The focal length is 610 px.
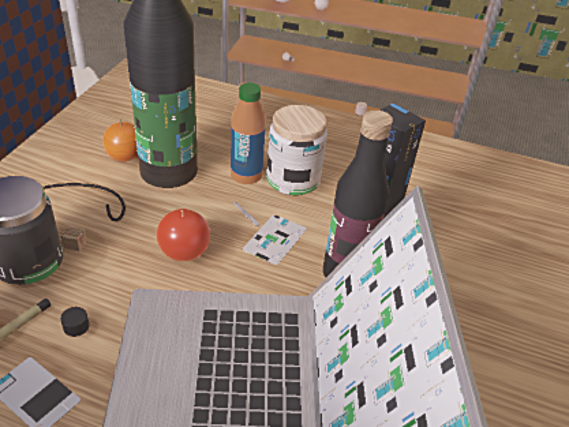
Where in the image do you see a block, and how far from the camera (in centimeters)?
[74, 239], 77.6 centimeters

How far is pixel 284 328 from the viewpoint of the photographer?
0.707 metres

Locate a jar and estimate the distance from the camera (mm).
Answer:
[296, 149], 850 mm

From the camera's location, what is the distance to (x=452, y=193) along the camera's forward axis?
0.943 metres

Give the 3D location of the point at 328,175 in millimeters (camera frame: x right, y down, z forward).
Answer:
(66, -58, 955)

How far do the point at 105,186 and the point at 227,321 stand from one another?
12.57 inches

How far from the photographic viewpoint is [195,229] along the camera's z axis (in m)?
0.757

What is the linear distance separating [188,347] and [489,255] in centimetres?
42.8

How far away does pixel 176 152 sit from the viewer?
34.09 inches

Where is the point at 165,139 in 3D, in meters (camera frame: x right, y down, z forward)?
(-0.164, -0.102, 0.847)

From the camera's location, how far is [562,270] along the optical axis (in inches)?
32.80

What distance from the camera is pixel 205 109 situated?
1.071m

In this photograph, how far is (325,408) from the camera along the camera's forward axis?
0.612m

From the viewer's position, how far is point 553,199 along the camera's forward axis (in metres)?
0.948

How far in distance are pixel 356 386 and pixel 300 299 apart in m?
0.179

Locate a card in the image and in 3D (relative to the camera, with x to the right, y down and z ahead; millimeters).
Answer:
(34, 394), at (-264, 192, 626)
